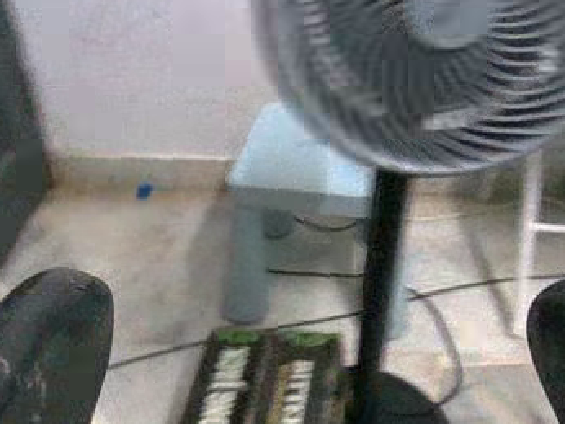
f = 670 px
**Question:** Report the depth value at the point at (151, 392).
**Answer:** 0.971 m

**Question:** Range to the point at (332, 198)?
**Answer:** 0.954 m

**Question:** i need the depth for the grey pedestal fan @ (456, 17)
**Answer:** 0.448 m

**Question:** Along the viewing direction, how far away is the point at (280, 145)?
**Answer:** 1.046 m

**Question:** Which object, the point at (552, 325) or the point at (430, 330), has more distance to the camera?
**Answer:** the point at (430, 330)

**Question:** The point at (417, 97) is further than the point at (48, 300) by how much?
**Answer:** 0.397 m

